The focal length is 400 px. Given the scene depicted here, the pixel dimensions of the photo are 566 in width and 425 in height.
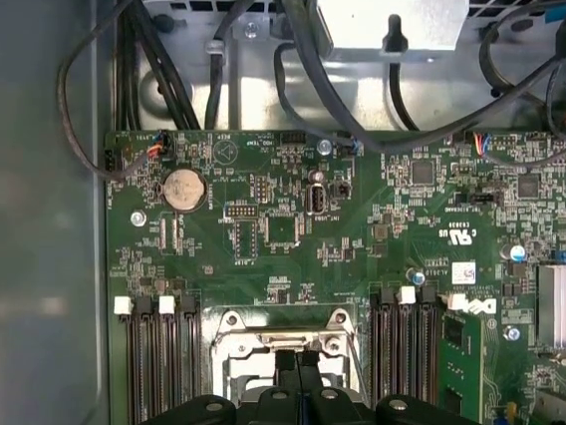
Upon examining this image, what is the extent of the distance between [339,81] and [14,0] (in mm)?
149

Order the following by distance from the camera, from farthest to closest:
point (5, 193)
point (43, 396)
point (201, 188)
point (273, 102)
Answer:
point (273, 102), point (201, 188), point (43, 396), point (5, 193)

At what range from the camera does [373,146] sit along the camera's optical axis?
0.184 metres

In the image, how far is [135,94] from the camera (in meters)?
0.211

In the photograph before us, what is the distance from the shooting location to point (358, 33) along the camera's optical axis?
12.1cm

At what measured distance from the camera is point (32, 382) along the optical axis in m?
0.135

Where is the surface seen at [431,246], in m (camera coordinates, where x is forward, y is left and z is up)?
(0.208, -0.078, -0.018)

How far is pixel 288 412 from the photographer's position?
101mm

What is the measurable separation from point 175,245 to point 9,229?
8.3 cm

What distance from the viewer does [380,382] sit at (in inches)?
8.07

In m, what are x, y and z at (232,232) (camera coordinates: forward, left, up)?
(0.201, 0.026, -0.010)

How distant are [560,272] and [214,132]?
0.190 m

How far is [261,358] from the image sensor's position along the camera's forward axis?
0.641 feet

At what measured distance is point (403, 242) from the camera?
0.680 ft

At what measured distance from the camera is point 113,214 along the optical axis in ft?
0.645

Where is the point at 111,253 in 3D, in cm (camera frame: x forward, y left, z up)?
(19.7, 8.6, -2.1)

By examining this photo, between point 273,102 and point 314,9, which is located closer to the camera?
point 314,9

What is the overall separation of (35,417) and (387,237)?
169 mm

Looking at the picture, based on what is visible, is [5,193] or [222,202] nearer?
[5,193]

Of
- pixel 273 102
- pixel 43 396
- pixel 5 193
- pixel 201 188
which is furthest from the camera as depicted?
pixel 273 102

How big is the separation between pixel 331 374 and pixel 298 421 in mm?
101

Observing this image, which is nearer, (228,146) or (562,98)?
(228,146)

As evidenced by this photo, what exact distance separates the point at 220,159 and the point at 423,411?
14.2 centimetres
